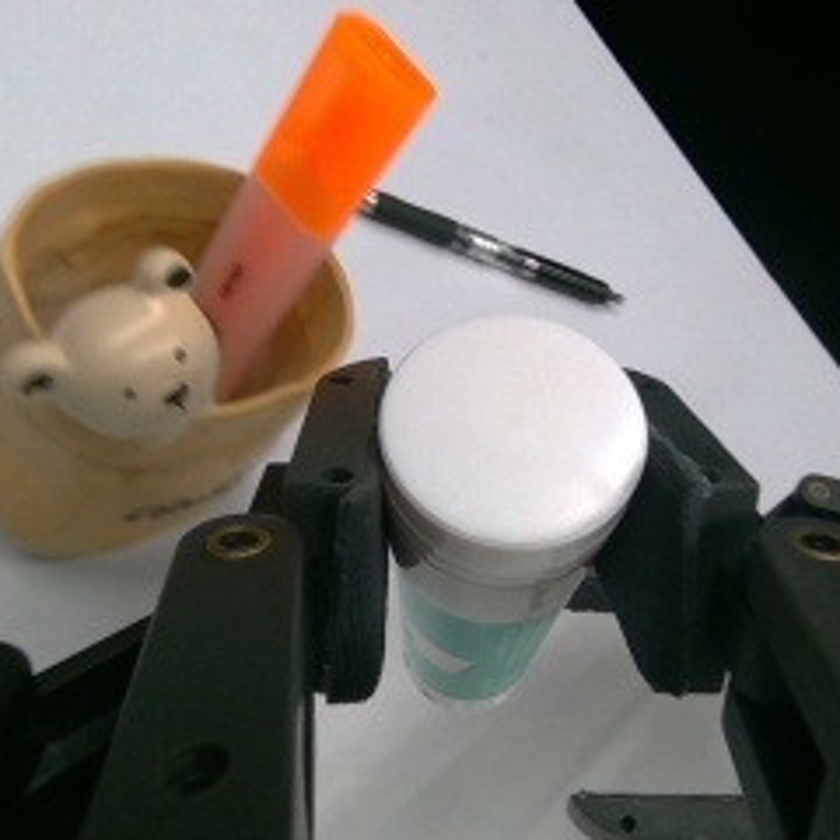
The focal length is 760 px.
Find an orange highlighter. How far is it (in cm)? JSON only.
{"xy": [316, 173], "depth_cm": 15.9}
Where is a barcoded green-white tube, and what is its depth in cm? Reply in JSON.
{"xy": [498, 502], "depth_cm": 8.4}
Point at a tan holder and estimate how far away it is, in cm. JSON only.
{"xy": [64, 484], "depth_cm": 16.2}
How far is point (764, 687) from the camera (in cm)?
7.5
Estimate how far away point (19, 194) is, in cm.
23.7
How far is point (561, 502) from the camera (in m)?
0.085
